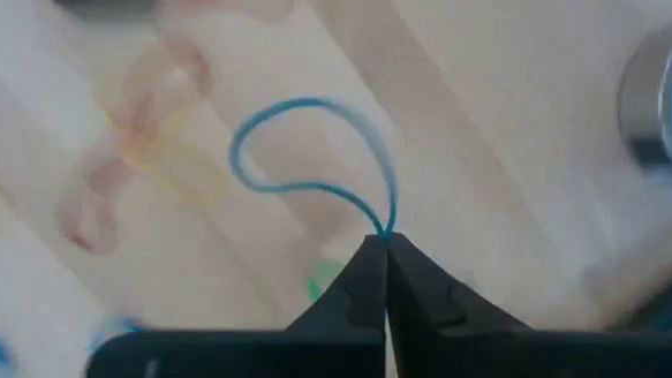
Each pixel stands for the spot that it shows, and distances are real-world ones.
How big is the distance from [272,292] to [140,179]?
0.388 ft

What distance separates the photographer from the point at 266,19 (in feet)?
0.83

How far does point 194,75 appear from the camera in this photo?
0.25 meters

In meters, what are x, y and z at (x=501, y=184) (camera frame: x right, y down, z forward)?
(0.121, -0.003, 0.271)

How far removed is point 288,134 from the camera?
258 millimetres

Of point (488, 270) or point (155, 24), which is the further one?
point (488, 270)

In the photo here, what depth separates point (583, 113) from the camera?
27.2cm

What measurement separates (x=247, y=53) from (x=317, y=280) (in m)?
0.16

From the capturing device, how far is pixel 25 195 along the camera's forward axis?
249 mm

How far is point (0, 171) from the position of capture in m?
0.25

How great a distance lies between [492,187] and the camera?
0.27 metres

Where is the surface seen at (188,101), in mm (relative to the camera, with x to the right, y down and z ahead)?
(-99, -58, 252)

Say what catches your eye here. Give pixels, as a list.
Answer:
- blue rubber band [310,155]

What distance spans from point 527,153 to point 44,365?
1.213ft

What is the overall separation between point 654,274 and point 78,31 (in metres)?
0.45

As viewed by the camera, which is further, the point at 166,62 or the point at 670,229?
the point at 670,229

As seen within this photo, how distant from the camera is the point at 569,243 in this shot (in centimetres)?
27.8
